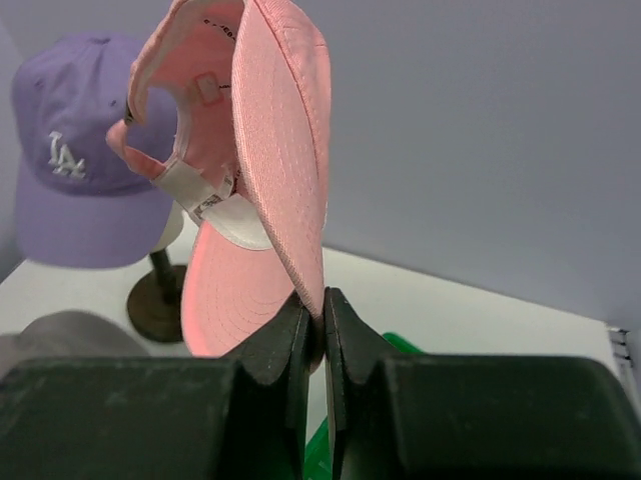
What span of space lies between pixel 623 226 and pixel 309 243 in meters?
0.665

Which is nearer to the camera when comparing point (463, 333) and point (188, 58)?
point (188, 58)

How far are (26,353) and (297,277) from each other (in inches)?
15.41

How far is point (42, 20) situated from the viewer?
2.040 ft

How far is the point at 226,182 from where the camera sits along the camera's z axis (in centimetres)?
25.1

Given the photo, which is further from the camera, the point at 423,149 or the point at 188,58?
the point at 423,149

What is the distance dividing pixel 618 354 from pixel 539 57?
0.563 metres

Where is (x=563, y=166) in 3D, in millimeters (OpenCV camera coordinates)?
(351, -103, 559)

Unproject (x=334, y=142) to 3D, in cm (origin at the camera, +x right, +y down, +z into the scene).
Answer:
(2.5, -15.7, 64.4)

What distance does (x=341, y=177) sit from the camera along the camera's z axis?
690 mm

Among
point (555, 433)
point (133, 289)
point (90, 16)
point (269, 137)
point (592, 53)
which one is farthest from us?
point (133, 289)

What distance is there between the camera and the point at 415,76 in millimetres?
531

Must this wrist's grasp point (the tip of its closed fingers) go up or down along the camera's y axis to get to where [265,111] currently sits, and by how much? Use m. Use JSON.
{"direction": "up", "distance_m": 0.059}

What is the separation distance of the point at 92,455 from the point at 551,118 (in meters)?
0.613

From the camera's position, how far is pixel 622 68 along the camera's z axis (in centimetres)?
45.5

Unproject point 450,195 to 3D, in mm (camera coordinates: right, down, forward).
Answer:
(217, -71, 650)

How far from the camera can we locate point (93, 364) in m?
0.034

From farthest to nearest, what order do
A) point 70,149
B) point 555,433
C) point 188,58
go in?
point 70,149, point 188,58, point 555,433

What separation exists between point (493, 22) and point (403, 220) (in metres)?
0.345

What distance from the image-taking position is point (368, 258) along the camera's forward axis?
810mm

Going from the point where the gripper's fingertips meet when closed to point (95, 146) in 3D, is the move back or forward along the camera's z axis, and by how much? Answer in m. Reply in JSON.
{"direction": "forward", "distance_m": 0.204}

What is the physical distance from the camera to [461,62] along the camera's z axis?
0.502 m

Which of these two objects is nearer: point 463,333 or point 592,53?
point 592,53

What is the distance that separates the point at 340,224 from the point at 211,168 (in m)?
0.536

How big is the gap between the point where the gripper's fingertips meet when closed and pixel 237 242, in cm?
9.7

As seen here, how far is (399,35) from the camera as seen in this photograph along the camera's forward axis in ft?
1.640

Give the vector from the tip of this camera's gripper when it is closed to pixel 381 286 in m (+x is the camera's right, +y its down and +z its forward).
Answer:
(0.124, 0.074, 0.615)
